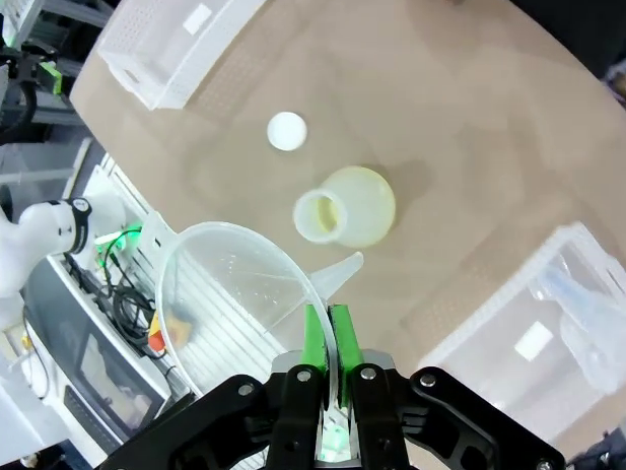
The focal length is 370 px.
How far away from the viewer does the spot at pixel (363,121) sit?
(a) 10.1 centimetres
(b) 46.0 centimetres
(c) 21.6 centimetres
b
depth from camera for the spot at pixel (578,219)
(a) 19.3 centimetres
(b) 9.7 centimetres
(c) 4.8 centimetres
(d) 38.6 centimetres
d
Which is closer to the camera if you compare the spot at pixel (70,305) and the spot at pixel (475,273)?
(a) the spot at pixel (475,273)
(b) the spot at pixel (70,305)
a
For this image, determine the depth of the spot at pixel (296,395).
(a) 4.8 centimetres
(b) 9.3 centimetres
b
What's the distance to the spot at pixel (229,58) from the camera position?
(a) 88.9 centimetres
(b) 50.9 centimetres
b
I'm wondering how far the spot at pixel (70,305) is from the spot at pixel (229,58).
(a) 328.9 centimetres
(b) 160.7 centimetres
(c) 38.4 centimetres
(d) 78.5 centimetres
d
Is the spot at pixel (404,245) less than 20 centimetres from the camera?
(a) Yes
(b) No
b
